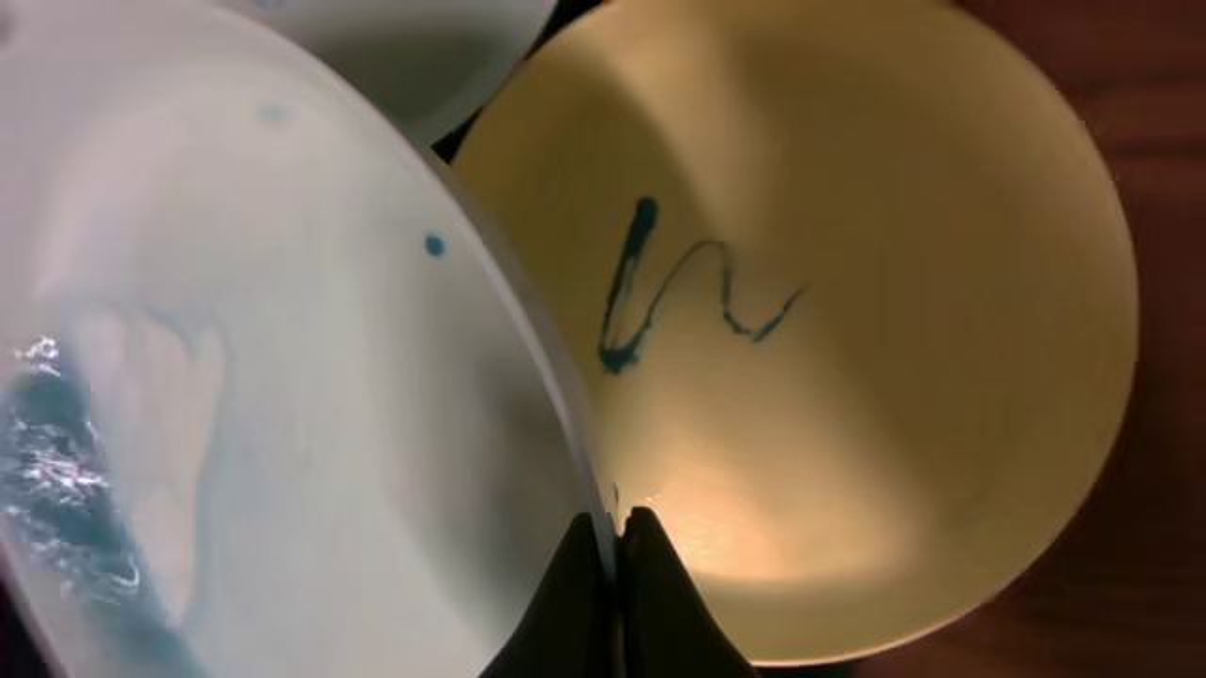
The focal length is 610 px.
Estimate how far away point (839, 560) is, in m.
0.17
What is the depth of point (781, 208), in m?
0.18
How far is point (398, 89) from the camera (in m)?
0.18
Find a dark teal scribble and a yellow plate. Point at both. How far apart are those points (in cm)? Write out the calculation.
Dark teal scribble: pixel (617, 356), depth ≈ 18.0 cm
Yellow plate: pixel (788, 179), depth ≈ 17.7 cm
Difference in the image plane ≈ 7.2 cm
Depth difference = 18.0 - 17.7 = 0.3 cm
Straight-line distance = √(difference in the image plane² + depth difference²) = √(7.2² + 0.3²) = 7.2 cm
